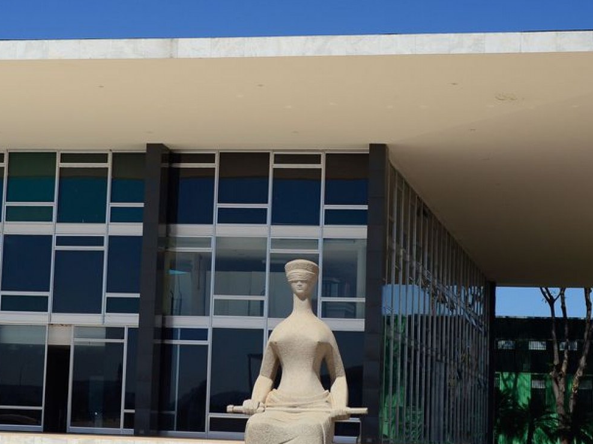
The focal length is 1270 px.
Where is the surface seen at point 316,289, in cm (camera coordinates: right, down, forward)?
(41, 141, 2661)

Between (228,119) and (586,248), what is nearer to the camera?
(228,119)

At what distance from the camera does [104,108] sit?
24603mm

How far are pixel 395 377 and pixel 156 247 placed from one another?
6.17 meters

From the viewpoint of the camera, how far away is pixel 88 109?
24735 millimetres

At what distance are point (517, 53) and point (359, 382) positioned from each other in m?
8.85

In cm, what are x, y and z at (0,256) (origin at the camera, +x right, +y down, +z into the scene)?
(-662, 78, 2829)

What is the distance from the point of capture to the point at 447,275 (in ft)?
127

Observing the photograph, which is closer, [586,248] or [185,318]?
[185,318]

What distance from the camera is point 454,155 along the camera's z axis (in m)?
27.6

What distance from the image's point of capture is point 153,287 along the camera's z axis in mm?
26997

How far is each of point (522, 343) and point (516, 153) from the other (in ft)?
99.8

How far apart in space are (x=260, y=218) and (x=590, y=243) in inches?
686

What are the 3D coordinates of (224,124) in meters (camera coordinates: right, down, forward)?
(-1.44, -1.96, 25.46)

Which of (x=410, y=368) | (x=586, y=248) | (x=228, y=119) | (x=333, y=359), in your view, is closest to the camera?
(x=333, y=359)

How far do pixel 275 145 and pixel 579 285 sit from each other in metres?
28.3

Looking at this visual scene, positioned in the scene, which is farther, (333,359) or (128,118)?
(128,118)

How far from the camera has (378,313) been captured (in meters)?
26.2

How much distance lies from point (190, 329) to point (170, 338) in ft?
1.57

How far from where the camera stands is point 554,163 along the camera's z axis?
28461mm

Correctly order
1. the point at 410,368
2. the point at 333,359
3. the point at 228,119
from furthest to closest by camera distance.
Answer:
the point at 410,368 → the point at 228,119 → the point at 333,359

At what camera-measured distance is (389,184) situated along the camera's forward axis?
2829 cm

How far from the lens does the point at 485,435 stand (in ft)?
168
